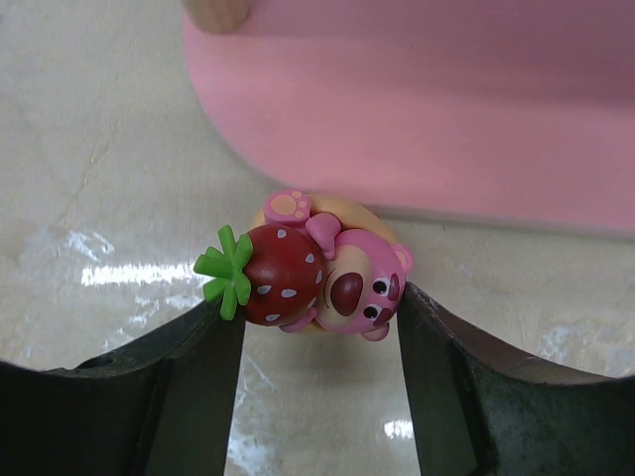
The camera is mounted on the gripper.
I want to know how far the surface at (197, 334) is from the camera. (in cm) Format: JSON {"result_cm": 9.3}
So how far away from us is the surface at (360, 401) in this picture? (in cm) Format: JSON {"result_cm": 18.9}
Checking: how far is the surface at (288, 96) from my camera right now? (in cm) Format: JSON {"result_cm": 18.0}
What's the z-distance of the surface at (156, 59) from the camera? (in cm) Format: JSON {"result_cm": 21.2}
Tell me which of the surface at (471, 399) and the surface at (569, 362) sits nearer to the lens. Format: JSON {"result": "surface at (471, 399)"}
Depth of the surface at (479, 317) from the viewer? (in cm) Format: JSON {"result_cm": 19.6}
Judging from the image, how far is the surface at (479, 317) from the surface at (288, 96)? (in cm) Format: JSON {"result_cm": 14.2}
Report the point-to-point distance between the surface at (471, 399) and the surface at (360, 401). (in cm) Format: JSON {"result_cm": 12.6}
